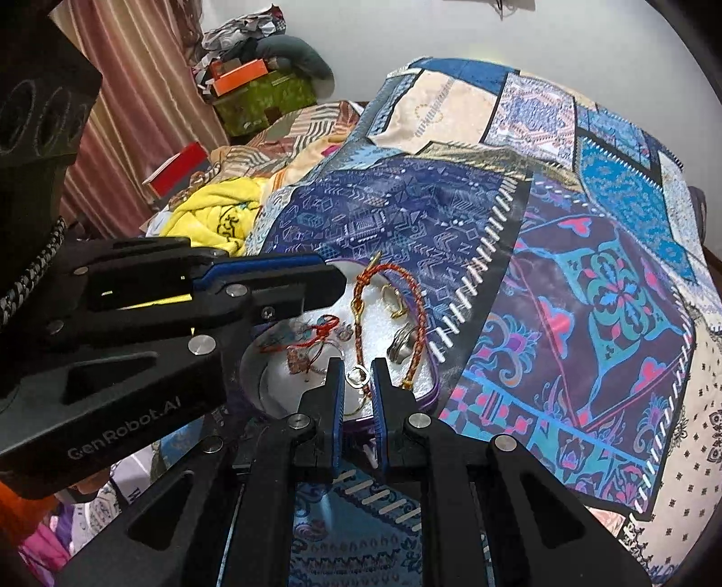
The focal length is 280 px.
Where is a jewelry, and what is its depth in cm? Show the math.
Pixel: (397, 306)
Edge pixels: (385, 284), (401, 316)
Size in pixels = sqrt((401 - 385)^2 + (316 - 284)^2) = 36 px
Real size: about 2.0 cm
Distance from the camera = focal length * real size / size in pixels = 280 * 2.0 / 36 = 15.6 cm
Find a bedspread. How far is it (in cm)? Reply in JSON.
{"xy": [542, 225], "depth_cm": 16.8}
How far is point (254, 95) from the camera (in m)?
1.07
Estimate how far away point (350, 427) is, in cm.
11.2
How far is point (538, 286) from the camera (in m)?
0.15
